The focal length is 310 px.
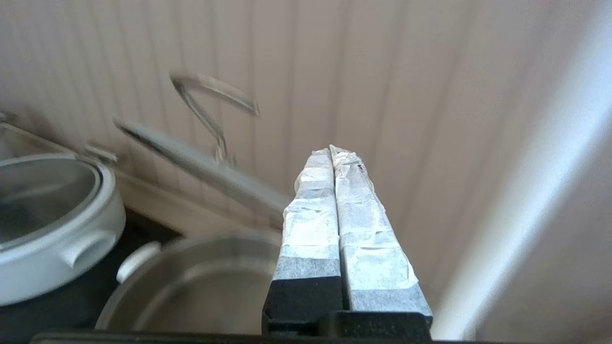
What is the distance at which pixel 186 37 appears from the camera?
533 mm

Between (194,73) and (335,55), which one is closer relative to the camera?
(335,55)

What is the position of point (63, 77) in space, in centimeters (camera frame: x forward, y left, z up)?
(74.5, 59.9, 23.5)

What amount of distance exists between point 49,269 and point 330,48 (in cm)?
59.6

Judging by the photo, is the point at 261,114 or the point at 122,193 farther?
the point at 122,193

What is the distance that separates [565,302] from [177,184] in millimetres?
790

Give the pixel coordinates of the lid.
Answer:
(201, 164)

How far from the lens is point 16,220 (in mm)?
626

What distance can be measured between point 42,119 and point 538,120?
1177 millimetres

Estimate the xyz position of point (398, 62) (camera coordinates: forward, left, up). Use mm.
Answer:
(389, -116, 141)

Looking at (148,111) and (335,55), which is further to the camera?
(148,111)

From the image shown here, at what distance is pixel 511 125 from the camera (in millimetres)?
363

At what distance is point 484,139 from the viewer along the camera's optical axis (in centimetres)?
38.1

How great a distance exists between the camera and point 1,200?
634mm

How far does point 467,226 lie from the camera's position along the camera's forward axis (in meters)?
0.44

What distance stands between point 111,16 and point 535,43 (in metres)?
0.69

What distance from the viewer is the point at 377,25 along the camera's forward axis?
1.256ft

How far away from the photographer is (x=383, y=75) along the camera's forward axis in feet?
1.33
